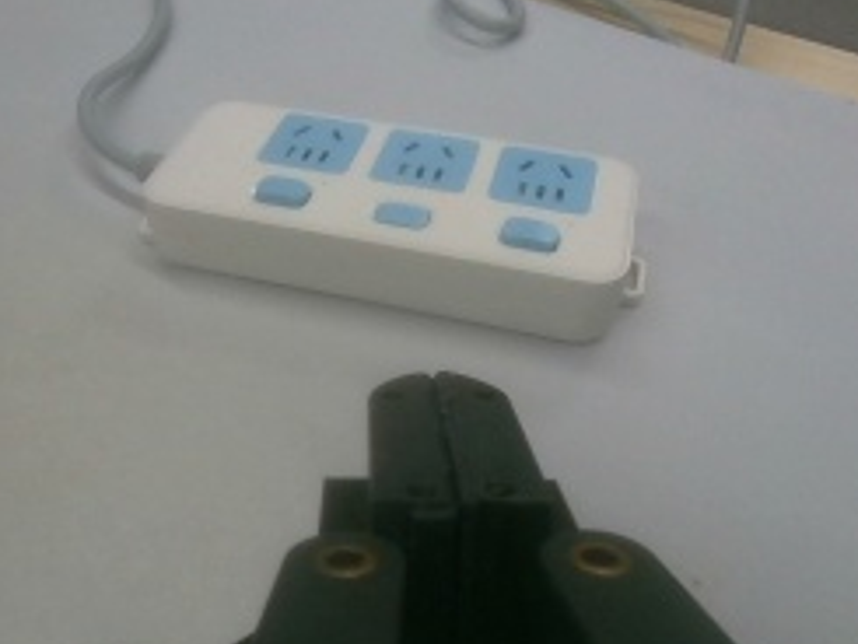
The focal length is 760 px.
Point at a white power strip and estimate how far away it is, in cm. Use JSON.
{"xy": [453, 225], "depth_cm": 24.8}
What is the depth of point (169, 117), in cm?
34.8
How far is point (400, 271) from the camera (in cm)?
24.9
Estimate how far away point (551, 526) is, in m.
0.08
